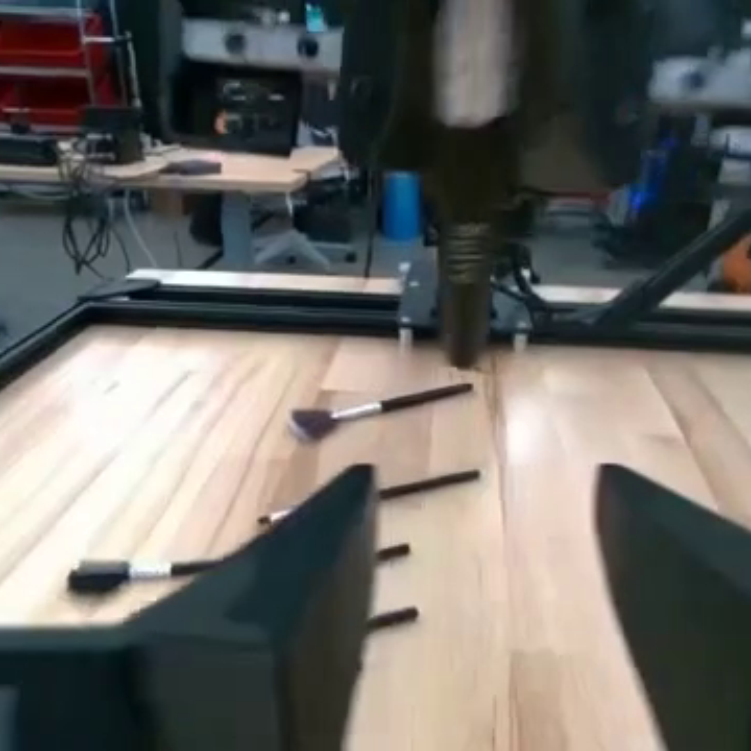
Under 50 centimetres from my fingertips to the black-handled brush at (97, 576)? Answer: yes
